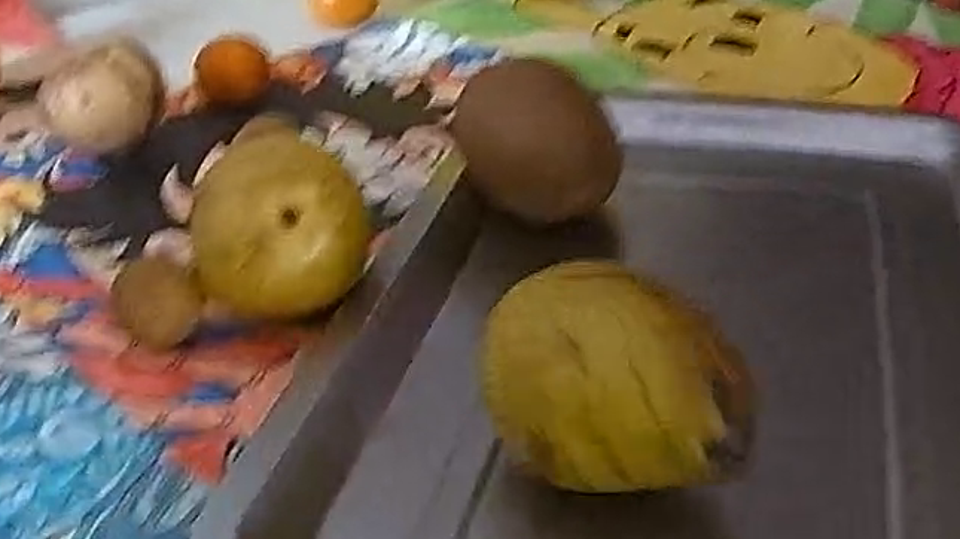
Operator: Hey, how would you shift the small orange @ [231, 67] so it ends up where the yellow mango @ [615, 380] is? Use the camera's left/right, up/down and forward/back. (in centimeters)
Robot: right 12.0 centimeters / down 12.3 centimeters / back 22.6 centimeters
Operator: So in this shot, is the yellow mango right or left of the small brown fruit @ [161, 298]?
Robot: right
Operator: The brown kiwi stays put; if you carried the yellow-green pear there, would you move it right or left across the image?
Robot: right
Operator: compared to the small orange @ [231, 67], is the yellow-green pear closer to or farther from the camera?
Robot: closer
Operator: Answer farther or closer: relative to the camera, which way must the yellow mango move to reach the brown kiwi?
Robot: farther
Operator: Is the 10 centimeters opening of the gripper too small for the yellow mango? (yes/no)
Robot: no
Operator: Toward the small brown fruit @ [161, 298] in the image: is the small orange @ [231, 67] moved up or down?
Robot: down
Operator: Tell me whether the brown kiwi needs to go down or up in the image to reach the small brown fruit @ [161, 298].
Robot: down
